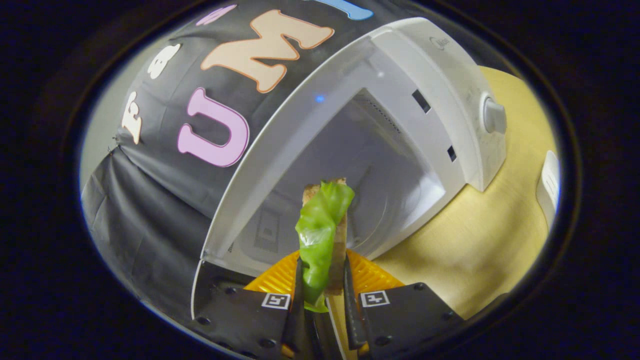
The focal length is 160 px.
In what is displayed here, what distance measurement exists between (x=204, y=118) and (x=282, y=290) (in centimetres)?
59.7

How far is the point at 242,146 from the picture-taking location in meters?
0.490

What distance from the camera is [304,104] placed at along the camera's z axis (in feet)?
0.296

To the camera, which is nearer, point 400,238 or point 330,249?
point 330,249

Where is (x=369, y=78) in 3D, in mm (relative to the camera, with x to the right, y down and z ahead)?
(33, -81, 83)

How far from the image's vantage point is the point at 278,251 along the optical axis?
0.256 metres

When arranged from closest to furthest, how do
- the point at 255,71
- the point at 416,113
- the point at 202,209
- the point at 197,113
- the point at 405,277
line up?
the point at 416,113 → the point at 405,277 → the point at 255,71 → the point at 197,113 → the point at 202,209

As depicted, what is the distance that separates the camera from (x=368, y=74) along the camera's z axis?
81mm

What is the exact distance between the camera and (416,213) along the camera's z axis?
0.187m

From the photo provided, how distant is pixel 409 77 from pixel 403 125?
4.8cm

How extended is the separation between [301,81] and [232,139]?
31.1 centimetres

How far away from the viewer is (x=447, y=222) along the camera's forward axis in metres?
0.175

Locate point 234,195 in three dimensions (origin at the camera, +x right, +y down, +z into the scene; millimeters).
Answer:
(-72, 11, 120)

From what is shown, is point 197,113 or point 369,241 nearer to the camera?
point 369,241

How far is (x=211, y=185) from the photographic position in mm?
561

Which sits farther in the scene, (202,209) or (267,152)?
(202,209)

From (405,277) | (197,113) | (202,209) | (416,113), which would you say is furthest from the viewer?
(202,209)

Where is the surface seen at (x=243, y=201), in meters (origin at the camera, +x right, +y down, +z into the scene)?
(-0.066, 0.017, 0.125)

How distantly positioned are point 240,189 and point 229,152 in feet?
1.565

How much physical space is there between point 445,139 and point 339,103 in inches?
4.55

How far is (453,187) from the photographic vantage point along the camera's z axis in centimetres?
16.2

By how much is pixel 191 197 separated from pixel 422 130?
857 mm

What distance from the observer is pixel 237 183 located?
114 mm
